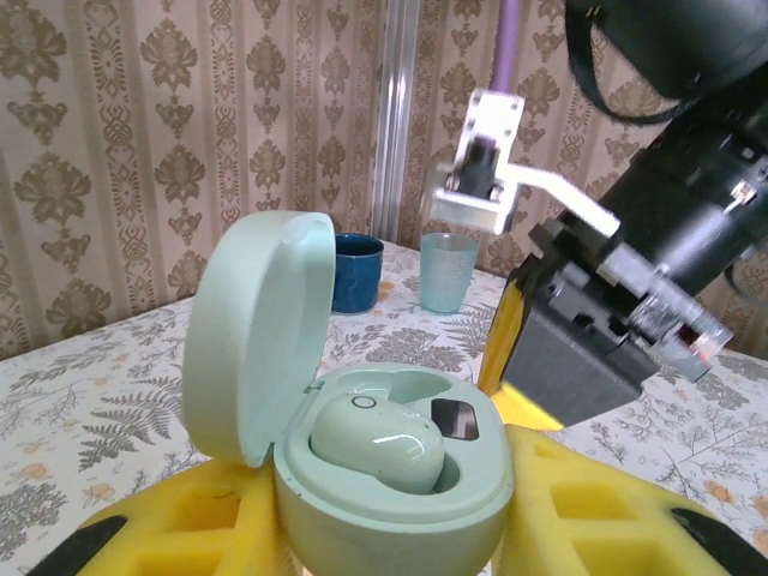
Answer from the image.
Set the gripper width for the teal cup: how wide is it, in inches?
about 2.6 inches
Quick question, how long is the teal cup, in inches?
about 4.4 inches
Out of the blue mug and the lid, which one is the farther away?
the blue mug
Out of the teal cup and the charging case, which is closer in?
the charging case
